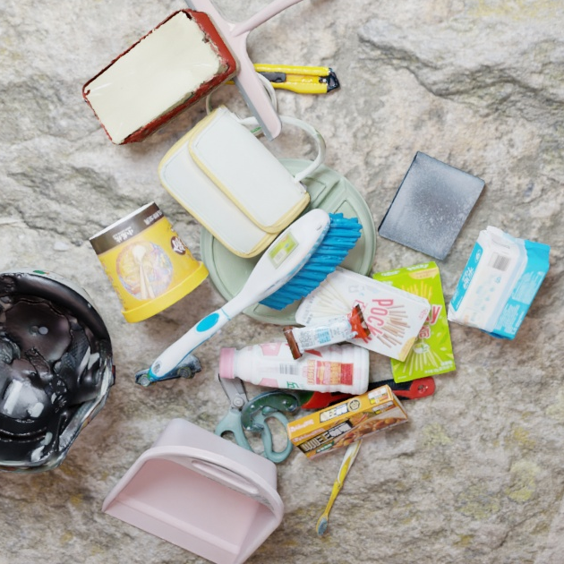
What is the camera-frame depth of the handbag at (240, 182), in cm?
98.3
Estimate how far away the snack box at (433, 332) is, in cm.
110.0
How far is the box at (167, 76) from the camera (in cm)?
93.4
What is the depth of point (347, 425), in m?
1.112
